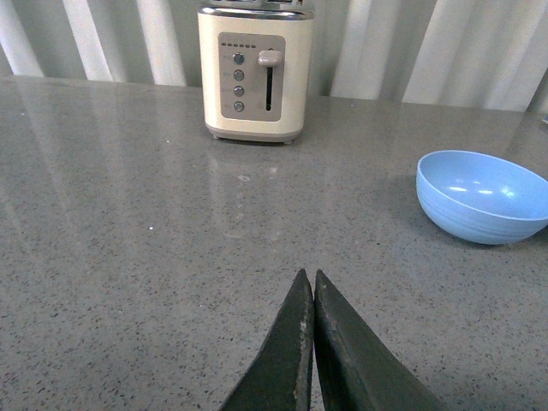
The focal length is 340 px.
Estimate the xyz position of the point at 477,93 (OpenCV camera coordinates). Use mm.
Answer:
(438, -251, 728)

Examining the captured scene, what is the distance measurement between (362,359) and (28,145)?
1.900 ft

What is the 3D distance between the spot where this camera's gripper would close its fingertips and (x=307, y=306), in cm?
2.0

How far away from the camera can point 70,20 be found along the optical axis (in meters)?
0.688

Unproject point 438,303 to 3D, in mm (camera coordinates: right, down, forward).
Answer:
(136, 76, 279)

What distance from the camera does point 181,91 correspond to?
74.0 centimetres

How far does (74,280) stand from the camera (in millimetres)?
283

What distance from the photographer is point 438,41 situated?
0.662 m

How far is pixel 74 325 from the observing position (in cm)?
24.7

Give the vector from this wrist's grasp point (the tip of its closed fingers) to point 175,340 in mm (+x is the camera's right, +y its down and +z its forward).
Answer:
(-78, 71, 140)

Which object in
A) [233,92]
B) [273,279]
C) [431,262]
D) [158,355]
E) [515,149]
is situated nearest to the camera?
[158,355]

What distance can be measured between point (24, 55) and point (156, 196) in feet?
2.040

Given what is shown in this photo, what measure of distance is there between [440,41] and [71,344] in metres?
0.761

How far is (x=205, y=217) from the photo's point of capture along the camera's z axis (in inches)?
14.30

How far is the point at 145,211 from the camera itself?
367mm

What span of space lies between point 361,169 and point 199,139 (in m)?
0.250

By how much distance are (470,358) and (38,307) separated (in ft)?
1.052

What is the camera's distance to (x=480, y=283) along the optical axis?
0.300 metres

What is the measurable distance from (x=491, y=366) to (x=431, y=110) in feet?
1.991

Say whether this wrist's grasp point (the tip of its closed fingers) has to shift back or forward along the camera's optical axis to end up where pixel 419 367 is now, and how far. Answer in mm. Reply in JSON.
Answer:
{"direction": "forward", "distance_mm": 130}

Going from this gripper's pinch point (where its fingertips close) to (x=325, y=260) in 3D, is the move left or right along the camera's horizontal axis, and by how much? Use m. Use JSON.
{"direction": "right", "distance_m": 0.039}

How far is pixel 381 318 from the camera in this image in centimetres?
26.4

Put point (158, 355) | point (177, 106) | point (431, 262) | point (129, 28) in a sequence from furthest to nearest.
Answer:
point (129, 28)
point (177, 106)
point (431, 262)
point (158, 355)

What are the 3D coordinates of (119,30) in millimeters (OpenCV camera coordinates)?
(-322, -376, 706)

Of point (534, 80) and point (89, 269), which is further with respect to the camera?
point (534, 80)

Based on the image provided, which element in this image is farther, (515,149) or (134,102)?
(134,102)

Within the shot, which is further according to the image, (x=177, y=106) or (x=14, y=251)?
(x=177, y=106)
